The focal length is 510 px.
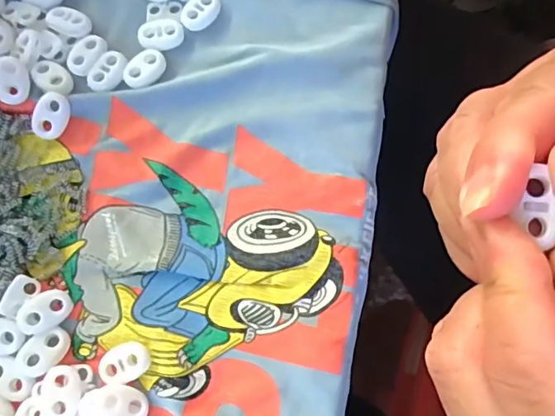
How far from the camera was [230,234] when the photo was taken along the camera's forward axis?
231 millimetres

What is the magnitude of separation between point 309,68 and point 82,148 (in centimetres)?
11.4

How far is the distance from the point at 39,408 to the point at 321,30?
211 millimetres

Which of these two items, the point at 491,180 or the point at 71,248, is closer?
the point at 491,180

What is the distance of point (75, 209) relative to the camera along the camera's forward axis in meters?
0.236

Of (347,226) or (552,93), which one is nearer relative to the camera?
(552,93)

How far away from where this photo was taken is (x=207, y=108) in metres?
0.243

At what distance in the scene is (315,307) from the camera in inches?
8.76

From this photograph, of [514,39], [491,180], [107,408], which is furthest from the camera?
[514,39]

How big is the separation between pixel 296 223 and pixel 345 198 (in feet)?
0.082

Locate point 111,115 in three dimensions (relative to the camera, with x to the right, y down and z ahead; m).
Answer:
(-0.079, -0.044, 0.244)

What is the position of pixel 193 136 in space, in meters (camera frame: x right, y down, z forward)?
(-0.039, -0.034, 0.241)

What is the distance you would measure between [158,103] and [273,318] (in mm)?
115

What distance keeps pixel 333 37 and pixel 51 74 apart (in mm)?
138

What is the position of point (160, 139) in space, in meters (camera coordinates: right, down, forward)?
(-0.056, -0.033, 0.245)

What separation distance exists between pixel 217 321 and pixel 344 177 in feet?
0.282

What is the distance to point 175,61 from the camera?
253mm

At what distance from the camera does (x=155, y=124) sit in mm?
245

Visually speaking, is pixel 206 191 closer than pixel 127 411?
No

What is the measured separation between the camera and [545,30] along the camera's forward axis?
1.602ft

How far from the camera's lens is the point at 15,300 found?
0.719ft

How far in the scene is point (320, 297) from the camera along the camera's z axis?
22.3 cm

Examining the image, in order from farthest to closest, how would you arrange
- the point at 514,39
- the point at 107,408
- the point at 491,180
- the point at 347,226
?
the point at 514,39 → the point at 347,226 → the point at 107,408 → the point at 491,180
